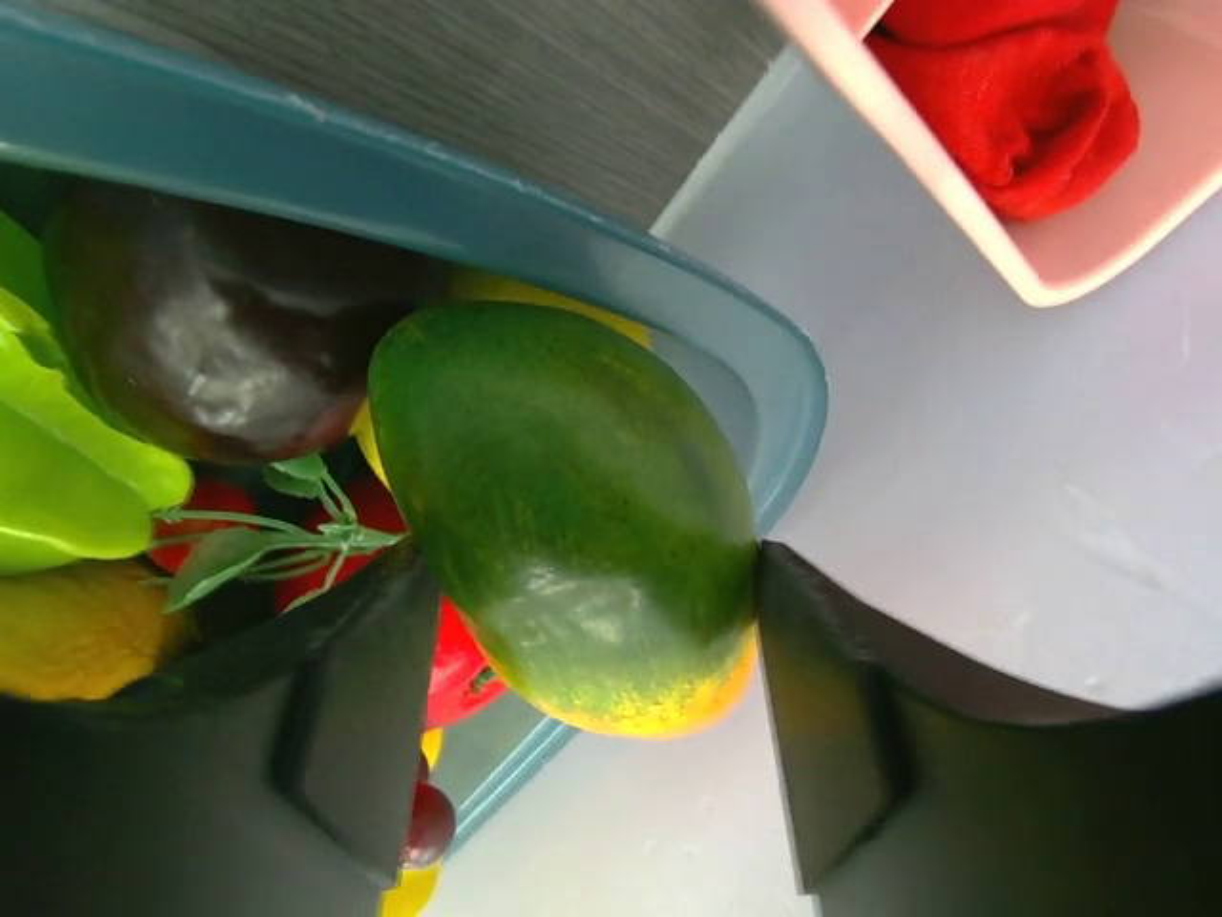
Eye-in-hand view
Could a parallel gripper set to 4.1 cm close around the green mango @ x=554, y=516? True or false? false
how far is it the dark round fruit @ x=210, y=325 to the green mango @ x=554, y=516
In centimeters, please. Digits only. 5.9
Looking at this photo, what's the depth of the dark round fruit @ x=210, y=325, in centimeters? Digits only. 11.1
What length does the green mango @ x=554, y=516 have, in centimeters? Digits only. 8.2
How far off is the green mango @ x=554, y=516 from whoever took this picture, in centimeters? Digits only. 10.8
